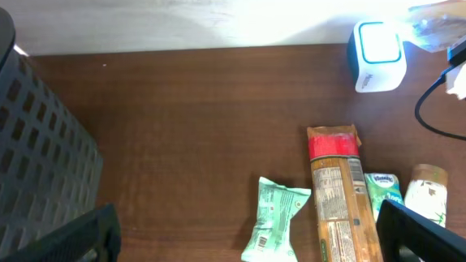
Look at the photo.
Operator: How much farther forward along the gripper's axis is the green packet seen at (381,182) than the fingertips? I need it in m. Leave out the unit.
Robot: 0.269
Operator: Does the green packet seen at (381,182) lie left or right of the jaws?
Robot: right
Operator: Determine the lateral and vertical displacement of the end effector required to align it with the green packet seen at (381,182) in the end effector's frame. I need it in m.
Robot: right 0.213 and down 0.202
